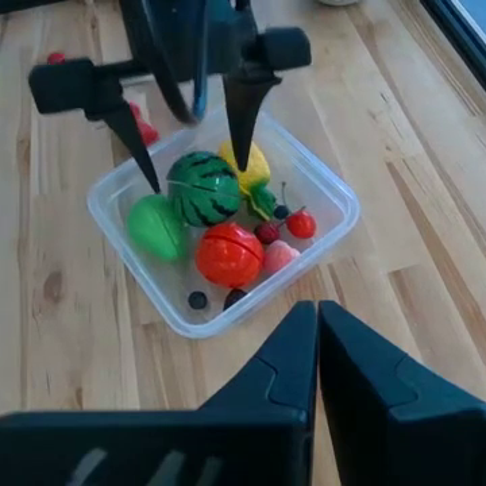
How wide is the green round fruit @ (154, 223) from the gripper's point of view? Measure in m. 0.043
If you measured the green round fruit @ (154, 223) with a tape, what would you get along its longest side? Measure in m. 0.060
How far does the camera sit from the striped green melon? Measure in m. 0.365
how far is it the striped green melon @ (203, 180) to the green round fruit @ (154, 223)
Measure in m. 0.055
